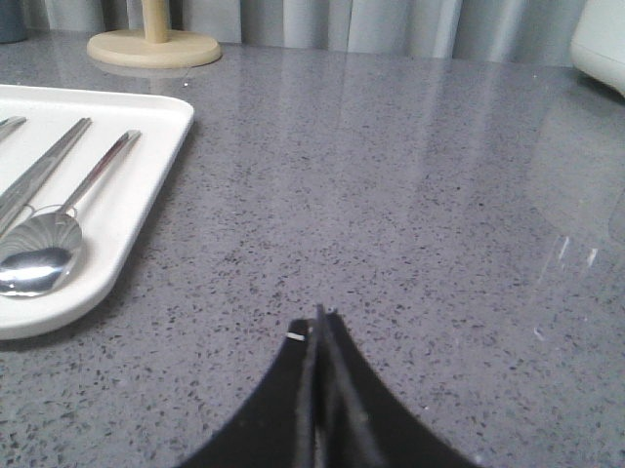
[request] Estimate, in the real 3D scene, the distance from the spot at [155, 87] to the spot at [308, 421]. Give it in meters. Answer in a sentence.
[reply] The actual distance between the spot at [155, 87] and the spot at [308, 421] is close to 0.447 m.
[request] Please estimate how far the spot at [91, 218] lies from the spot at [514, 261]. Give it in meters. Answer in a sentence.
[reply] Going straight from the spot at [91, 218] to the spot at [514, 261] covers 0.228 m.
[request] Depth estimate for the spot at [514, 261], please. Give it in meters. Answer in a sentence.
[reply] Looking through the camera, the spot at [514, 261] is about 0.258 m away.
[request] Work out how far the spot at [155, 87] is from the camera's viewpoint. Give it in meters. Answer in a sentence.
[reply] The range from the camera to the spot at [155, 87] is 0.463 m.
[request] the depth at the spot at [91, 218]? Give it in meters. Answer in a sentence.
[reply] The range from the camera to the spot at [91, 218] is 0.261 m.
[request] Estimate the distance from the camera to the spot at [308, 421]. Give it in meters. Answer in a sentence.
[reply] The spot at [308, 421] sits 0.072 m from the camera.
[request] camera to the spot at [561, 295] distance pls
Give it in meters. Answer in a sentence.
[reply] The spot at [561, 295] has a depth from the camera of 0.236 m.
[request] The spot at [141, 150] from the spot at [198, 344], distance? Give it in meters. Answer in a sentence.
[reply] Measured point to point, the spot at [141, 150] and the spot at [198, 344] are 0.190 m apart.
